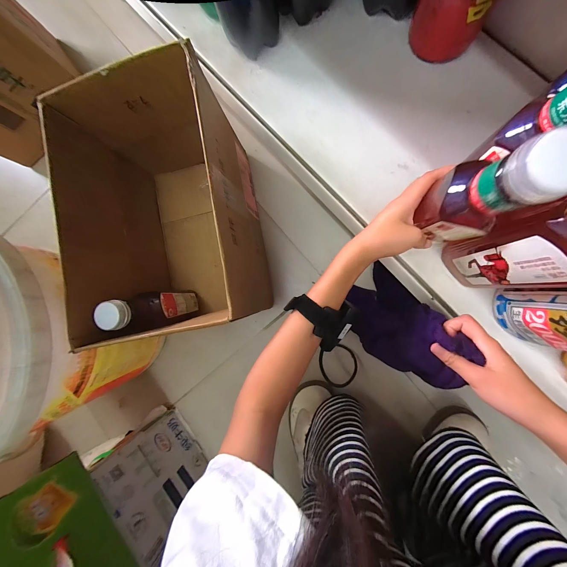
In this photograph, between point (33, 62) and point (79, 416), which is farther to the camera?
point (79, 416)

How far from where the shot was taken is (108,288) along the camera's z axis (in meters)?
0.39

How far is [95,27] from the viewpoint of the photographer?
0.57 m

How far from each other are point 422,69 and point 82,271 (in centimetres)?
57.3

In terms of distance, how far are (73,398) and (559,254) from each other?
57.0 cm

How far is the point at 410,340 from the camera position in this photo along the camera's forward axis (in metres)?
0.32

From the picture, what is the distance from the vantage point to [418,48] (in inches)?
13.58

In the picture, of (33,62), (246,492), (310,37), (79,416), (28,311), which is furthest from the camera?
(79,416)

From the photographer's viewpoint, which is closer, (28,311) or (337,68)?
(28,311)

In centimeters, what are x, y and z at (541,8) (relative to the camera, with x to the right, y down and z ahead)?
(31.2, -33.2, 29.4)

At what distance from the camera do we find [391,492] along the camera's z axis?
445 millimetres

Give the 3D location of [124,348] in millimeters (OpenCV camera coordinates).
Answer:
(-259, 106, 397)

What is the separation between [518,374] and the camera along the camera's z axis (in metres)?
0.24

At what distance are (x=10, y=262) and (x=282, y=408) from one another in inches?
13.42

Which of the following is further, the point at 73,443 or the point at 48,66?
the point at 73,443

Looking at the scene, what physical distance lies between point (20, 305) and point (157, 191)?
1.176 feet

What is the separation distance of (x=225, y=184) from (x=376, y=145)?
0.23 m

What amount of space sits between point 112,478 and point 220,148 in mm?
509

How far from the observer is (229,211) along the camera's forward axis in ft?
1.10

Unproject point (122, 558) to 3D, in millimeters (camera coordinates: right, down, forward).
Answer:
(-207, 354, 313)

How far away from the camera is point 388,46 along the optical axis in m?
0.37

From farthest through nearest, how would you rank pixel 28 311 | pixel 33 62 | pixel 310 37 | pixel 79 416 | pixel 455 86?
pixel 79 416 > pixel 33 62 > pixel 310 37 > pixel 455 86 > pixel 28 311

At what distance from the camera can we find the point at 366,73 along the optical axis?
37.0cm
